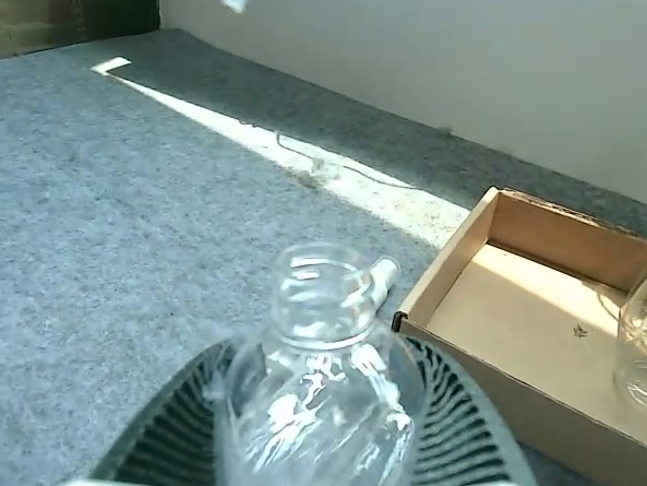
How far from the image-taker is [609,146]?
405mm

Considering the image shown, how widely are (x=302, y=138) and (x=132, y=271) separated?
0.720 ft

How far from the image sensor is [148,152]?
430mm

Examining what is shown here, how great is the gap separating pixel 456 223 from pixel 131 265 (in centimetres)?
22.8

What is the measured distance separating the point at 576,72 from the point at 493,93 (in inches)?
2.84

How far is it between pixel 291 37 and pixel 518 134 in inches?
11.28

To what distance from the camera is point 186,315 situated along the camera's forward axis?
281mm

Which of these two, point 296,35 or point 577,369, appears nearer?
point 577,369

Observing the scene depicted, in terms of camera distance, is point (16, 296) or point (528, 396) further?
point (16, 296)

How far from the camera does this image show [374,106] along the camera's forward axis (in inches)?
21.20

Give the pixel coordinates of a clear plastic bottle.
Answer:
(316, 353)

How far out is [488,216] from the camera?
329 mm

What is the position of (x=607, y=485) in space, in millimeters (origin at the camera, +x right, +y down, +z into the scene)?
(122, 104, 205)

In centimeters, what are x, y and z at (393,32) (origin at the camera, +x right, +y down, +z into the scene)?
(6.9, -20.9, 49.0)

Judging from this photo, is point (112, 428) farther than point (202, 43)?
No

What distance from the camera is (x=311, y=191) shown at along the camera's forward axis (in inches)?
15.46

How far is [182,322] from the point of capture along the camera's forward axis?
0.905ft

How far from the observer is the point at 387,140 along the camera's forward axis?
0.472m
